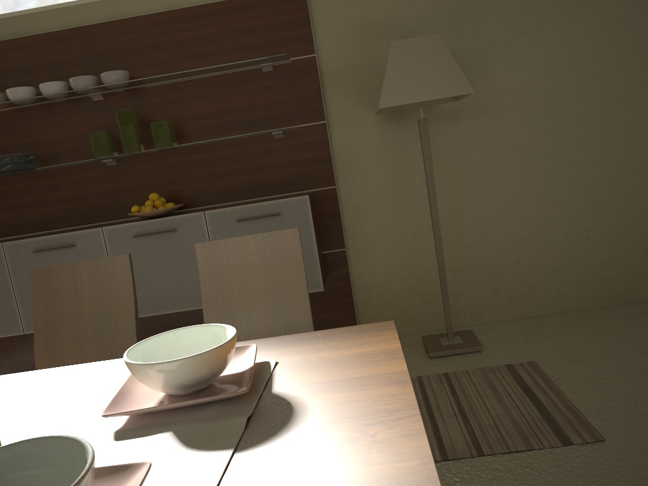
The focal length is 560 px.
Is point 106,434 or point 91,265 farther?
point 91,265

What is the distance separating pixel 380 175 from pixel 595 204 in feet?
4.49

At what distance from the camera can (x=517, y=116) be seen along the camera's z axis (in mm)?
3468

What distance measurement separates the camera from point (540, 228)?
3.57 m

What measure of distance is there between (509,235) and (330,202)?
1.16 metres

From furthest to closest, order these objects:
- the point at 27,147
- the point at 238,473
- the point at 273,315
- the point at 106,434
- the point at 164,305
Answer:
the point at 27,147
the point at 164,305
the point at 273,315
the point at 106,434
the point at 238,473

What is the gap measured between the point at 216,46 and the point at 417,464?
3.15m

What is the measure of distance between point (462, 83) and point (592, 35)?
1079 millimetres

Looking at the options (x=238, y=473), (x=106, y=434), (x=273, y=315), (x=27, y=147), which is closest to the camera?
(x=238, y=473)

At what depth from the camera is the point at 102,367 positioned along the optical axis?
1.45 meters

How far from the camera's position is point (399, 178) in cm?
355

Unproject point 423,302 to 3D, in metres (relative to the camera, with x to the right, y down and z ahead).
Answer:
(0.65, 0.39, 3.67)

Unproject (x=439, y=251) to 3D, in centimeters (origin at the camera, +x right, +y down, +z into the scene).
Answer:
(68, 5, 328)

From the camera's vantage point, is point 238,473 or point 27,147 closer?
point 238,473

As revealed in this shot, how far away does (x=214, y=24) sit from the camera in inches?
134

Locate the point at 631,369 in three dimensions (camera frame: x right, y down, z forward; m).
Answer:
(1.49, 0.61, 2.71)

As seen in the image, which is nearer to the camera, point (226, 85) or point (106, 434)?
point (106, 434)

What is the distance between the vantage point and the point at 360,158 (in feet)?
11.6

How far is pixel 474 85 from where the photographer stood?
11.3 feet

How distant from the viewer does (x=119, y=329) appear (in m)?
1.86

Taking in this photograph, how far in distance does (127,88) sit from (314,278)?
64.5 inches

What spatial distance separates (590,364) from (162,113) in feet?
9.30

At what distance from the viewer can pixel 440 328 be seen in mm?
3695
